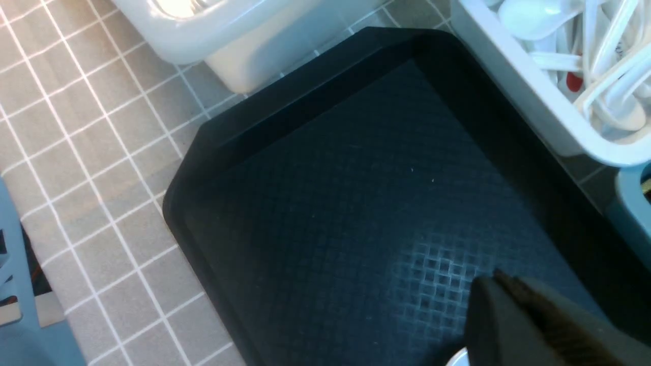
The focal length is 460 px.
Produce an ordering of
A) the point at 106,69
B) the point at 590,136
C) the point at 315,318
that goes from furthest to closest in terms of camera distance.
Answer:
the point at 106,69, the point at 315,318, the point at 590,136

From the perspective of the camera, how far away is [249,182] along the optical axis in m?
0.417

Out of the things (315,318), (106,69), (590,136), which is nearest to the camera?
(590,136)

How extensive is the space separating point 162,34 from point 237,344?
0.795 ft

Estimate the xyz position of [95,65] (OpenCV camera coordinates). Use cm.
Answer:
(-23.3, -12.3, 45.3)

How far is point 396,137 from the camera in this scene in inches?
16.59

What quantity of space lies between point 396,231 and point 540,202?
128mm

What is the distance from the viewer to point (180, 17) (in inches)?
11.35

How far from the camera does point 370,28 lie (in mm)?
420

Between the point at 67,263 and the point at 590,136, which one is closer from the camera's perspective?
the point at 590,136

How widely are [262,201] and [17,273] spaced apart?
319mm

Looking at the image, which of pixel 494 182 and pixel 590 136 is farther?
pixel 494 182

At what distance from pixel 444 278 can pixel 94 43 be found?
403mm

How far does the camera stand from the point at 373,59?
1.366ft

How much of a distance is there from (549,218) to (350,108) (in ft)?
0.656

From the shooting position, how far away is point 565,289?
0.386 m

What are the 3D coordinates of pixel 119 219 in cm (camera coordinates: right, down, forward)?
(-19.3, 2.5, 41.5)

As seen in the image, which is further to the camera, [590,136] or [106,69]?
[106,69]

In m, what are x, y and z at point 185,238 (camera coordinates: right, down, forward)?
(-0.130, 0.041, 0.403)

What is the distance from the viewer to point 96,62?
45.3 centimetres

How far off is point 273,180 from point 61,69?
241mm

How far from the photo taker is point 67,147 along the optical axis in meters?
0.433

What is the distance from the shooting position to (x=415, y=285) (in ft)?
1.280
